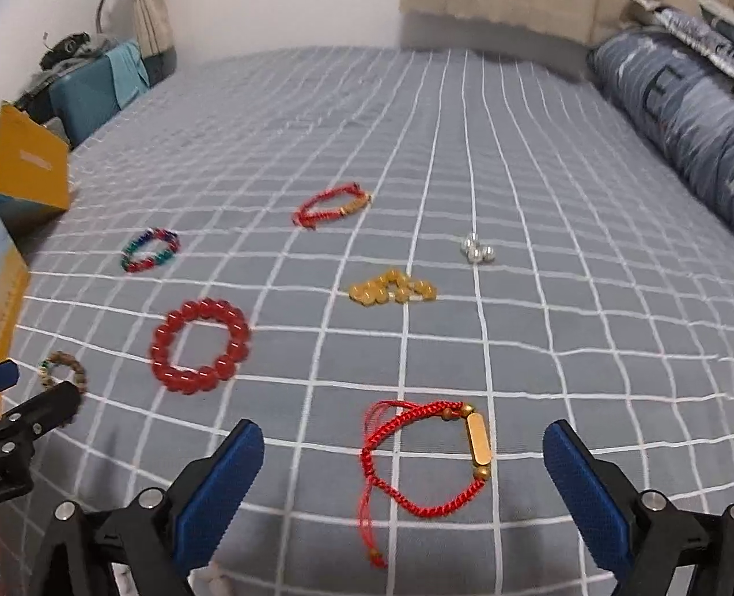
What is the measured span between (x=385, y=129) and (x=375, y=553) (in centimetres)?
54.3

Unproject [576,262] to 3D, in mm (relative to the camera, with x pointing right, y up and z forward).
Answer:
(180, 34, 269)

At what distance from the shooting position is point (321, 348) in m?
0.211

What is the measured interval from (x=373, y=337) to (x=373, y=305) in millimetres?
27

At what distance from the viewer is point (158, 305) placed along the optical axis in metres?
0.244

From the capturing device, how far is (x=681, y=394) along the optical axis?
0.171m

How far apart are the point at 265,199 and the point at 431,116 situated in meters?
0.382

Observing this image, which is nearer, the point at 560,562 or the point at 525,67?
the point at 560,562

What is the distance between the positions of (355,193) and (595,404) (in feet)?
0.931

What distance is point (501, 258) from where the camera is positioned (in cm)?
27.1

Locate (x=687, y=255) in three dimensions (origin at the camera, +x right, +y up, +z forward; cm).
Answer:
(36.6, 6.0, 28.5)

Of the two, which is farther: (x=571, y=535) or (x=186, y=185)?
(x=186, y=185)

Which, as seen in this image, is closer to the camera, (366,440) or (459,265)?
(366,440)

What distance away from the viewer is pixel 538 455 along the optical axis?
0.157 meters

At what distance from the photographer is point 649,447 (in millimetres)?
150

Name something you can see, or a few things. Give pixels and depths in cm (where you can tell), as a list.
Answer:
- pink bead bracelet (219,592)
- gold bar (479,439): 16.1 cm

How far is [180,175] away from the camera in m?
0.427

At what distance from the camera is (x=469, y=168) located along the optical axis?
412 millimetres
